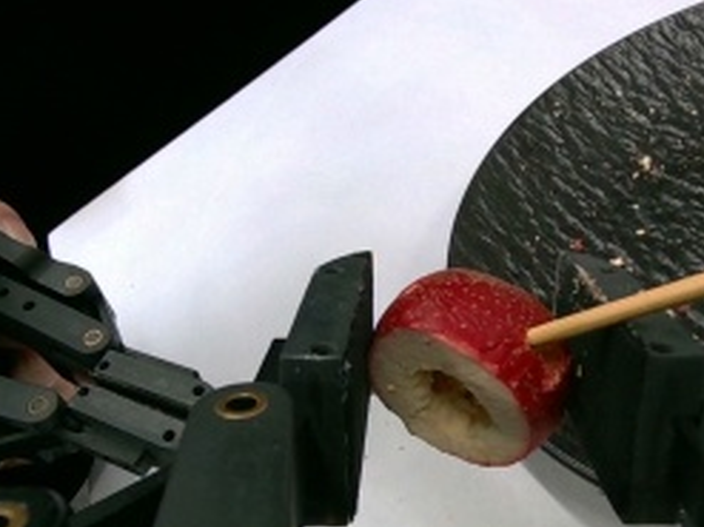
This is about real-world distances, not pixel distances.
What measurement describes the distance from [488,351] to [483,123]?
234 millimetres

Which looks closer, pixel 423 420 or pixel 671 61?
pixel 423 420

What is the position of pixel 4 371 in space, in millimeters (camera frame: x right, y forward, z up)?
(-109, 207, -34)

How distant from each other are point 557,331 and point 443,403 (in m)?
0.024

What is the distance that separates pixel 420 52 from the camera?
1.283 feet

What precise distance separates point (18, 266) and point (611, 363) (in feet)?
0.557

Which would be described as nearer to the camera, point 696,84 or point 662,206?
point 662,206

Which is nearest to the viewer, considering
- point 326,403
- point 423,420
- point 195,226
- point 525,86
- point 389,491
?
point 326,403

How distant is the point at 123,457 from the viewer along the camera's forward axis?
16.1 cm

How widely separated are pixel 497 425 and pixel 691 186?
5.66 inches

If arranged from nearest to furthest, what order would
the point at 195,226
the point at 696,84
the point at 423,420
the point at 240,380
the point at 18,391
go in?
1. the point at 423,420
2. the point at 18,391
3. the point at 696,84
4. the point at 240,380
5. the point at 195,226

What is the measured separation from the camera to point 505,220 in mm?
216

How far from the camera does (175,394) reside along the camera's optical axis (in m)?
0.171

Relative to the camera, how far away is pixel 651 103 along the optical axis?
0.728 feet

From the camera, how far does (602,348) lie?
0.268 ft

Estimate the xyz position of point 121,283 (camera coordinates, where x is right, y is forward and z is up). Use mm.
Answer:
(-139, 395, -12)

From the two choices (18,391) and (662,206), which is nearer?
(18,391)

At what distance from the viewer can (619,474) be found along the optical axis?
75mm

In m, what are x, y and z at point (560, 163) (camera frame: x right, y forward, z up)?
(0.078, 0.225, 0.037)

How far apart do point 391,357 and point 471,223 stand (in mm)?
133

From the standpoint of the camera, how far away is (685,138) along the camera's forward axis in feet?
0.676

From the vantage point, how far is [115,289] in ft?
1.291

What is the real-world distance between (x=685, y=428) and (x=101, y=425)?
5.46 inches
